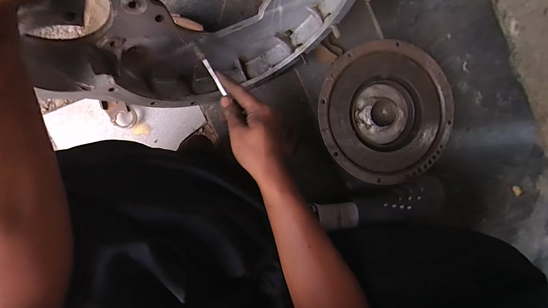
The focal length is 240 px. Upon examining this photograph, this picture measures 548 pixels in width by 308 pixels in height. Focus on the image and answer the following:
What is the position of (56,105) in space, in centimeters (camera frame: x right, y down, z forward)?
(-39.9, -8.8, 44.3)

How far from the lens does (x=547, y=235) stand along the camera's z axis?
1.744 ft

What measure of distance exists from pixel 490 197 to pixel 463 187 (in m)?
0.051

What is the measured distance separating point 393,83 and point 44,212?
53.3 centimetres

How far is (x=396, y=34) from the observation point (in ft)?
1.679

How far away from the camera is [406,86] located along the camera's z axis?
1.548ft

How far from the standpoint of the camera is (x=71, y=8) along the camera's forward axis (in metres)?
0.175

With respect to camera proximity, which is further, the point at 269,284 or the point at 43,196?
the point at 269,284

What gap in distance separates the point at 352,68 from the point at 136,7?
1.136 ft

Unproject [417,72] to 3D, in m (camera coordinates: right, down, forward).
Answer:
(0.274, -0.156, 0.462)

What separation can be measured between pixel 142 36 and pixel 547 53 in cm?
83.8

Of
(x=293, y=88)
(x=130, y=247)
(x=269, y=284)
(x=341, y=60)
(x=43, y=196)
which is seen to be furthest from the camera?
(x=293, y=88)

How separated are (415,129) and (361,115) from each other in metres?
0.110

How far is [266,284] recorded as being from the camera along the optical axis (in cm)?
35.9

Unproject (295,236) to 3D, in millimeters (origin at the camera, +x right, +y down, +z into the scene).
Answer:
(28, 106, 311)

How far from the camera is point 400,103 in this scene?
47.8 centimetres

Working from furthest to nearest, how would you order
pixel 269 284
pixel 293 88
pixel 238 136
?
pixel 293 88
pixel 269 284
pixel 238 136

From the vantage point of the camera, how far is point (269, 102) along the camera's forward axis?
1.612ft

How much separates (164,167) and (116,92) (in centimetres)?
10.9

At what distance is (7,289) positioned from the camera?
0.547 feet

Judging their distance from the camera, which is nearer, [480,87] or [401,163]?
[401,163]

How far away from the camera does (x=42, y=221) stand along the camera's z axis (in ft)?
0.579
